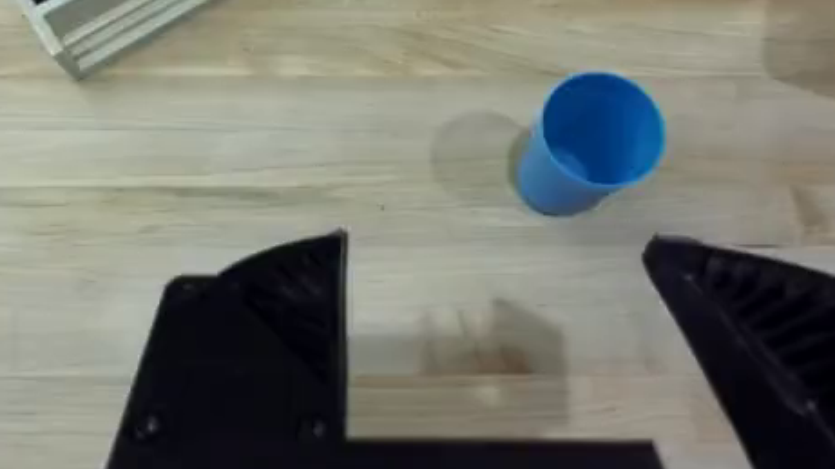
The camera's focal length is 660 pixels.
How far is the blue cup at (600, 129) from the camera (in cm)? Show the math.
Real span: about 11.3 cm
Endpoints: (513, 180), (653, 100)
Span in pixels = sqrt((653 - 513)^2 + (180 - 100)^2) = 161 px
Distance = focal length * real span / span in pixels = 660 * 11.3 / 161 = 46.3 cm
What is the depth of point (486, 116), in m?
0.513
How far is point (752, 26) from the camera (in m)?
0.532
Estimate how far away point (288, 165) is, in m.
0.505
